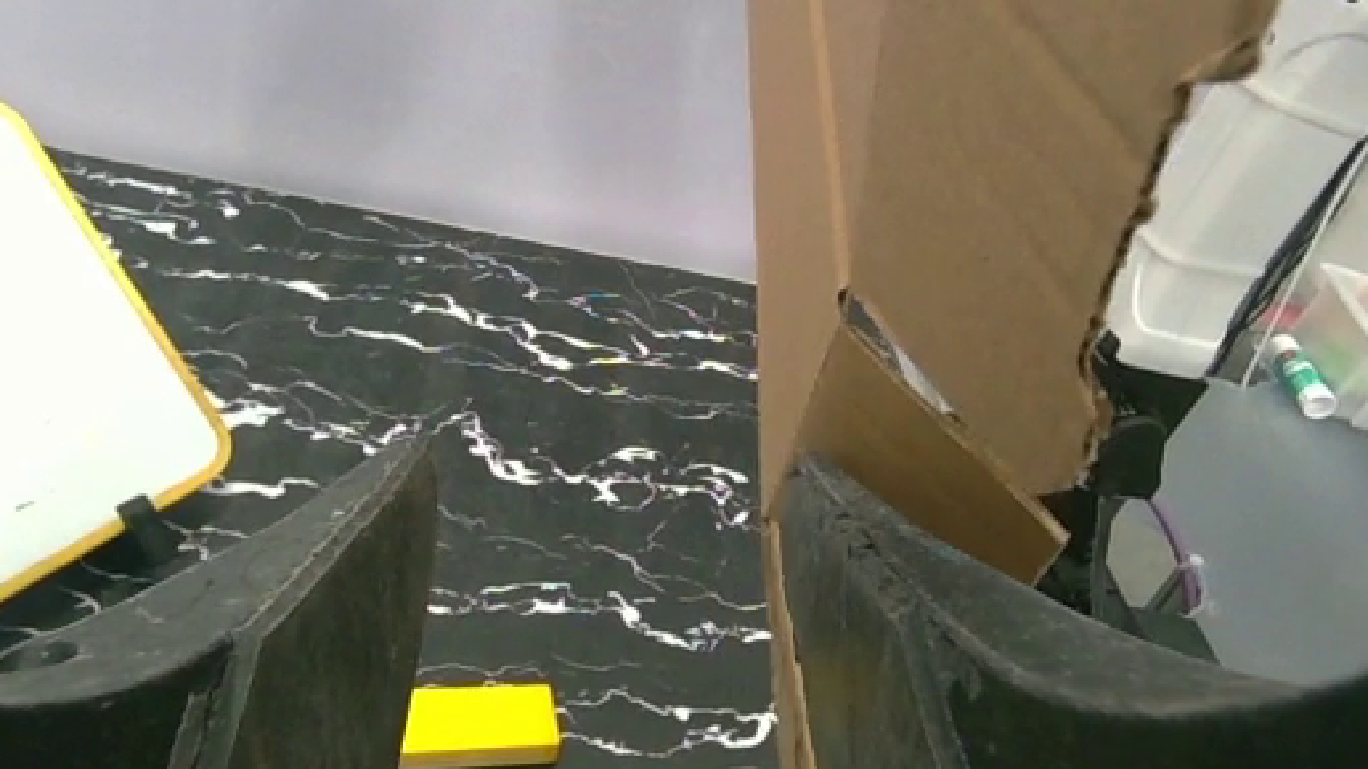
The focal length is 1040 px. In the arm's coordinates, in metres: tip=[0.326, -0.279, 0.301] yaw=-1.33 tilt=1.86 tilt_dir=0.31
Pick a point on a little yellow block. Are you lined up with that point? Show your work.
Little yellow block: pixel (465, 727)
Spot straight below the gripper: below the image
Error right in the image ~ 0.001 m
Error up in the image ~ 0.148 m
Image right, in the arm's axes = (cos(yaw), sin(yaw)) = (cos(-1.33), sin(-1.33)) = (0.238, -0.971)
Image up, in the arm's axes = (-sin(yaw), cos(yaw)) = (0.971, 0.238)
Move = error right * image right + error up * image up = 0.001 * (0.238, -0.971) + 0.148 * (0.971, 0.238) = (0.144, 0.034) m
New position = tip + move = (0.326, -0.279) + (0.144, 0.034) = (0.470, -0.245) m
Length of the move = sqrt(0.144**2 + 0.034**2) = 0.148 m
Lined up (within 0.02 m)? 0.148 >= 0.02, so no
